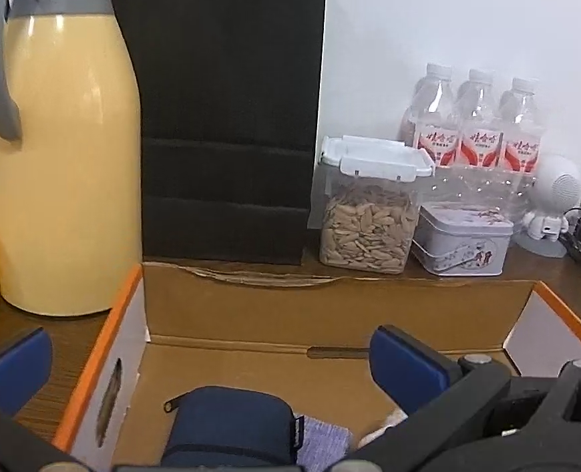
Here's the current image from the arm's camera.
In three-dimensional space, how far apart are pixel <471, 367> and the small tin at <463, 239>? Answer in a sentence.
That's roughly 18.0 inches.
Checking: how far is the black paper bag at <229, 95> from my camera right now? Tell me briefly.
Looks like 18.8 inches.
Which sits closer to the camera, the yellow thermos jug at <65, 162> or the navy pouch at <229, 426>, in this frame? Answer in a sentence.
I'd say the navy pouch.
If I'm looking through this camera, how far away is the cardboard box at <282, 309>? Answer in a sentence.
It's roughly 14.6 inches from the lens.
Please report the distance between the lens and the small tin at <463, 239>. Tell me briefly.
Approximately 21.1 inches.
